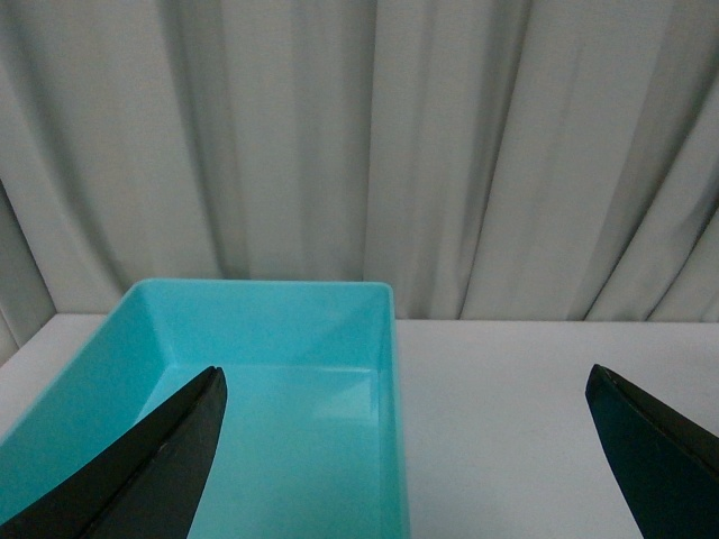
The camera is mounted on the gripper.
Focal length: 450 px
**Question:** How far to go forward till I'm level with the turquoise plastic bin seen at (308,465), in cm?
**Answer:** 16.6

**Question:** to point at the turquoise plastic bin seen at (308,465) how must the gripper move in left right and up down
(in cm)
**Answer:** left: 5.1, then down: 25.3

